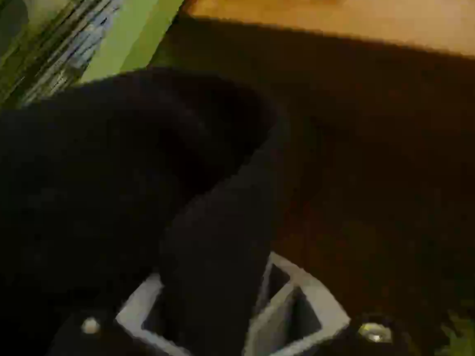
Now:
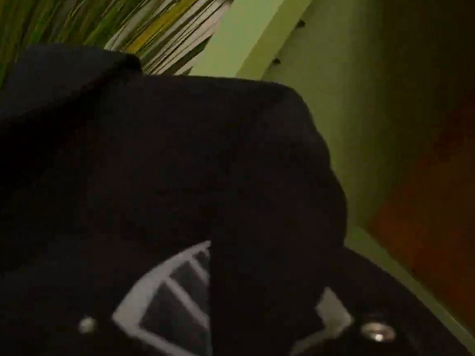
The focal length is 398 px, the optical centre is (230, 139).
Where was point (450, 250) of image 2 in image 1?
hidden
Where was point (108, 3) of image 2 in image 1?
out of view
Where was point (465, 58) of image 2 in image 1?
[290, 144]
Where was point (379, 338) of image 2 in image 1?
on the gripper
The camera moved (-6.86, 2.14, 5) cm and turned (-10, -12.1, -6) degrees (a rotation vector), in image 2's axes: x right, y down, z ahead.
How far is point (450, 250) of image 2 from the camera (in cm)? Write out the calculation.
Same point in image 1: hidden, so can't triangulate
Depth: about 37.8 cm
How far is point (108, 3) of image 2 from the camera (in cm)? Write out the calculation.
Same point in image 1: out of view, so can't triangulate
Depth: about 65.0 cm
